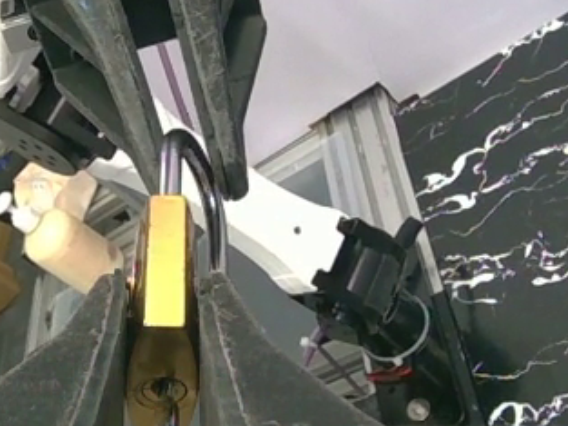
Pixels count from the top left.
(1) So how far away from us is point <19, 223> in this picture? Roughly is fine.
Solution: about 97 centimeters
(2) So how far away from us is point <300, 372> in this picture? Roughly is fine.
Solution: about 10 centimeters
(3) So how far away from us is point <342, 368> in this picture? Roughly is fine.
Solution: about 74 centimeters
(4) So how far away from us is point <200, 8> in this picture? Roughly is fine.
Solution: about 17 centimeters
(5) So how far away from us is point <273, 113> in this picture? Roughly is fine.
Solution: about 94 centimeters
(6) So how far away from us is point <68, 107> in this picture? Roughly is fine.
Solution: about 53 centimeters
